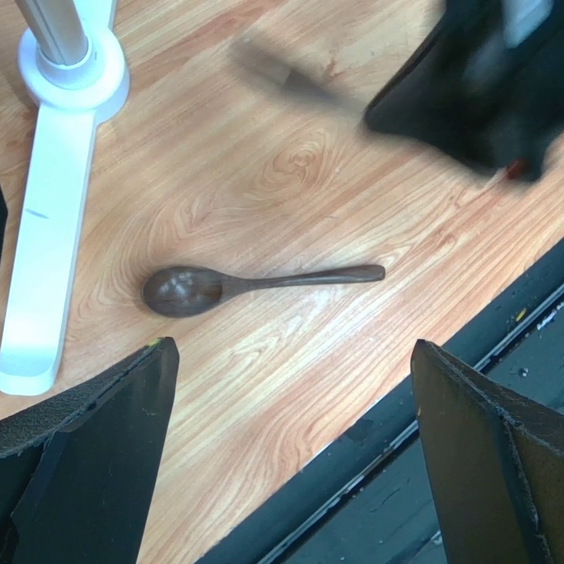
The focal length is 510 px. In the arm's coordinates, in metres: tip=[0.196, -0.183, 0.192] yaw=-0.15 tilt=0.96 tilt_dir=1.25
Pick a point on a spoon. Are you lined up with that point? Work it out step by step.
Spoon: at (186, 291)
Spot straight below the gripper: (224, 333)
Gap right in the image ~ -0.026 m
Gap up in the image ~ 0.025 m
Image right, in the arm's axes = (cos(yaw), sin(yaw)) = (cos(-0.15), sin(-0.15)) = (0.989, -0.149)
Image up, in the arm's axes = (-sin(yaw), cos(yaw)) = (0.149, 0.989)
Move = gap right * image right + gap up * image up = -0.026 * (0.989, -0.149) + 0.025 * (0.149, 0.989) = (-0.022, 0.029) m
New position = tip + move = (0.196, -0.183) + (-0.022, 0.029) = (0.174, -0.154) m
Length of the move = sqrt((-0.022)**2 + 0.029**2) = 0.036 m
Lined up (within 0.02 m)? 0.036 >= 0.02, so no
